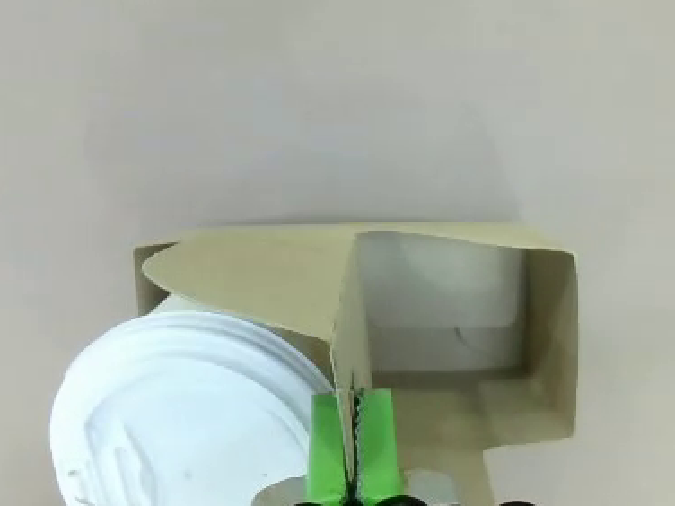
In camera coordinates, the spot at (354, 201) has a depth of 0.338 metres.
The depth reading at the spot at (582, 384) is 0.346 metres.
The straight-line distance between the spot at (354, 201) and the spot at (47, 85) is 0.185 metres.
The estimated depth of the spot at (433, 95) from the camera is 0.332 metres.
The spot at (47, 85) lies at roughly 0.333 metres from the camera.
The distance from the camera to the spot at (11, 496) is 0.358 metres.
